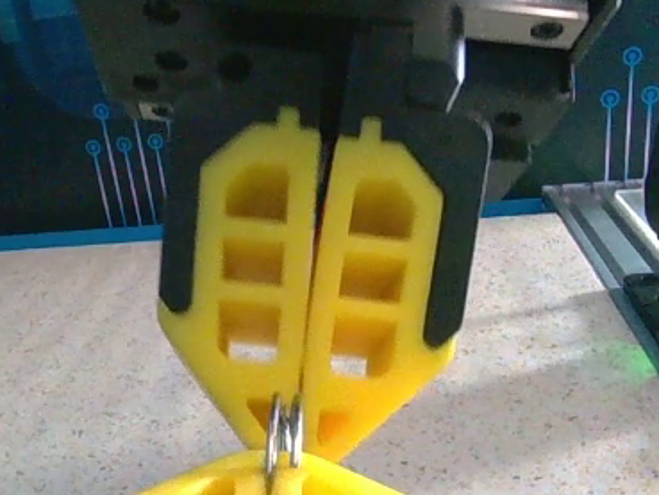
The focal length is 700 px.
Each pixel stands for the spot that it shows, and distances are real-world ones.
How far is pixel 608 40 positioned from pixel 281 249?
0.641 m

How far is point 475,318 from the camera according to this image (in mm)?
514

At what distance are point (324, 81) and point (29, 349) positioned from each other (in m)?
0.485

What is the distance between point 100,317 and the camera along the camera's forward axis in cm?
57.3

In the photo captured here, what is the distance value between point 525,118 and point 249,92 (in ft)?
0.209

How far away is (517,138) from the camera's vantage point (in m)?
0.159

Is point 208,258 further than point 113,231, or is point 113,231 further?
point 113,231

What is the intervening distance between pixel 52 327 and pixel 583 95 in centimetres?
53.5

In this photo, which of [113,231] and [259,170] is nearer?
[259,170]

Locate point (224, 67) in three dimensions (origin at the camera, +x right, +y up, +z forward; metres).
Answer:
(-0.019, 0.033, 0.126)

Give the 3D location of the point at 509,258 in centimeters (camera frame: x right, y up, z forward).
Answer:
(14.8, -0.9, 59.6)

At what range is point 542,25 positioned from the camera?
0.135 metres

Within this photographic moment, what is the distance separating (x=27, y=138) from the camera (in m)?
0.751

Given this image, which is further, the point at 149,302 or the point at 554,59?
the point at 149,302

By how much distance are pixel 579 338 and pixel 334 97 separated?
39.5 centimetres

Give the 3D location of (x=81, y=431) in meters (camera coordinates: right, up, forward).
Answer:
(-0.159, -0.118, 0.432)

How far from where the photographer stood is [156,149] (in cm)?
74.6

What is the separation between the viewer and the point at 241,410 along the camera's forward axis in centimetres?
11.9

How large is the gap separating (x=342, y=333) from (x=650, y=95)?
0.660 m

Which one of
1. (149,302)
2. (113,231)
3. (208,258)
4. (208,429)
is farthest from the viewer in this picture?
(113,231)

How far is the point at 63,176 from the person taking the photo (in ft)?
2.513

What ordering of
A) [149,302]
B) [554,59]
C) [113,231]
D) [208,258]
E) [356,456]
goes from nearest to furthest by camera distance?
[208,258], [554,59], [356,456], [149,302], [113,231]

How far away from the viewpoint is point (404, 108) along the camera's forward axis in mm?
119
